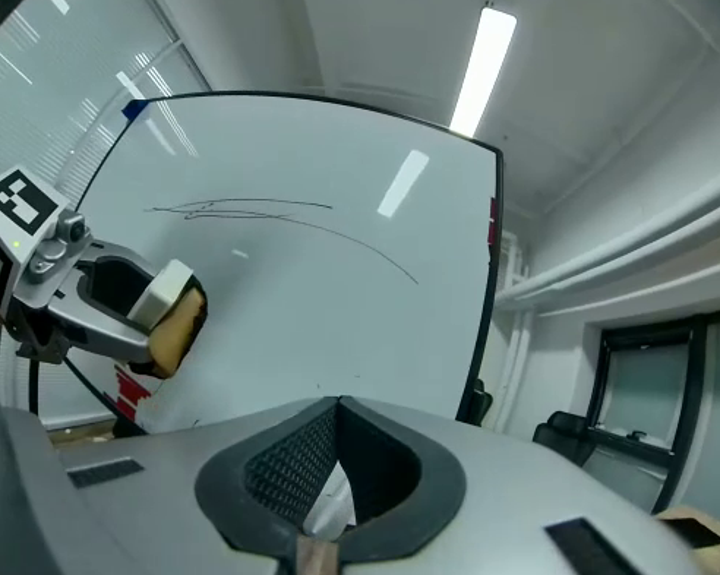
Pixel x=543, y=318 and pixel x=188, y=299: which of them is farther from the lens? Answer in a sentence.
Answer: Comparing how far pixel x=543, y=318 and pixel x=188, y=299 are from the camera, the farther is pixel x=543, y=318.
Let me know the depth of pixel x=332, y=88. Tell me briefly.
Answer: The camera depth at pixel x=332, y=88 is 159.2 centimeters.
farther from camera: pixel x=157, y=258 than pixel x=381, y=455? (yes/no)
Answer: Yes
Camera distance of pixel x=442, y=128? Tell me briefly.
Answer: Pixel x=442, y=128 is at a depth of 45.9 centimeters.
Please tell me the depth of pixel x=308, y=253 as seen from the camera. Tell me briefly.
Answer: The depth of pixel x=308, y=253 is 38.0 centimeters.
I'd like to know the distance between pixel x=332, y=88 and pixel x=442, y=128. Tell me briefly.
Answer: Going straight from pixel x=332, y=88 to pixel x=442, y=128 covers 188.1 centimeters.
